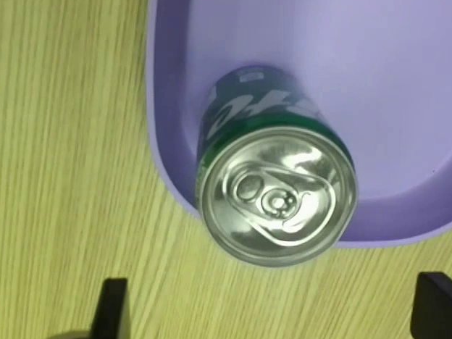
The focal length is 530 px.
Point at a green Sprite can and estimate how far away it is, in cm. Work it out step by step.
Position in the image: (274, 171)
Edges: (202, 217), (327, 123)
Apparent size = √((327 - 202)² + (217 - 123)²) = 156 px
Actual size ≈ 5.3 cm
Distance from the camera = focal length · actual size / apparent size = 530 · 5.3 / 156 = 18.0 cm
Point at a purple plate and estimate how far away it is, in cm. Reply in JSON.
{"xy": [423, 60], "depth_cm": 26.1}
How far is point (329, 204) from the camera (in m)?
0.182
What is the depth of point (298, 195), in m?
0.181
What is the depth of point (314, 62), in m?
0.262
